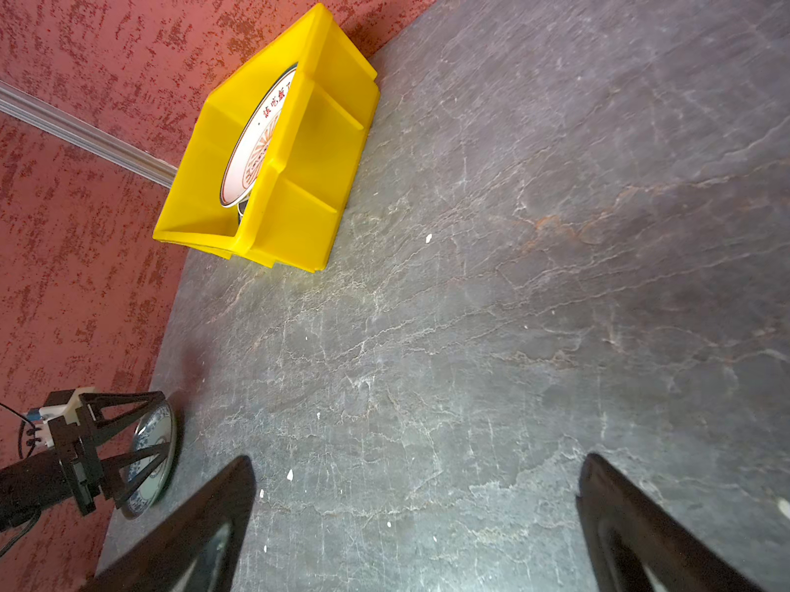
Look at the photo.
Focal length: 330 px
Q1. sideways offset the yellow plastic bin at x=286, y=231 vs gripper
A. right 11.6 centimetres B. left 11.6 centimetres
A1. B. left 11.6 centimetres

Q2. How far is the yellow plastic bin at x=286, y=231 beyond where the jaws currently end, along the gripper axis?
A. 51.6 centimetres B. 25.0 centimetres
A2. B. 25.0 centimetres

